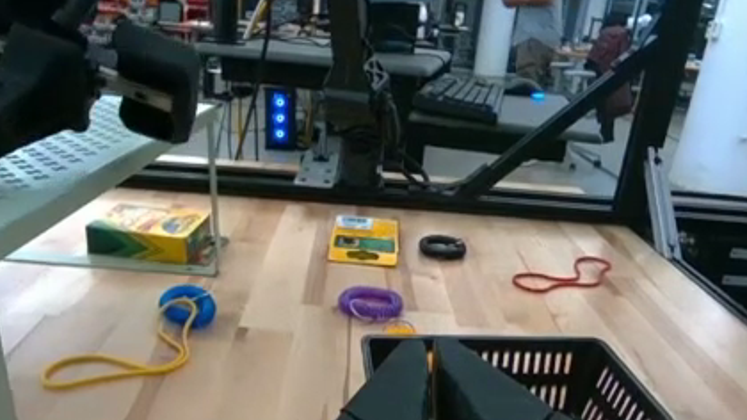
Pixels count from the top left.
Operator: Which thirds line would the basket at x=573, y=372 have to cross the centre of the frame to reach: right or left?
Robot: left
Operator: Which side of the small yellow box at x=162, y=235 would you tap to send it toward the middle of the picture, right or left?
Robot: left
